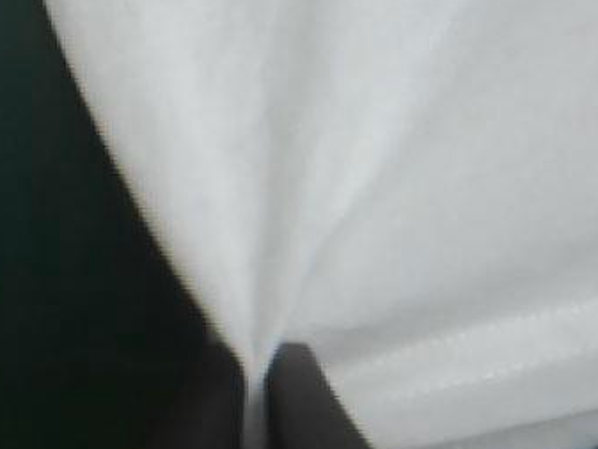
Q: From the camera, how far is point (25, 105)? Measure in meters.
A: Point (25, 105) is at a depth of 0.140 m.
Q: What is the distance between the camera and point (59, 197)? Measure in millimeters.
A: Point (59, 197) lies at roughly 142 mm from the camera.
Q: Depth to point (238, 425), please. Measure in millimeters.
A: Along the camera's viewing axis, point (238, 425) is 99 mm out.
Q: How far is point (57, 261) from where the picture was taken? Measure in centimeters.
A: Relative to the camera, point (57, 261) sits at a depth of 14.2 cm.
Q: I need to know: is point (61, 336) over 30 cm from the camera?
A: no
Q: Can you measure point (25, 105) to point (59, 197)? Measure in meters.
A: The distance of point (25, 105) from point (59, 197) is about 0.016 m.
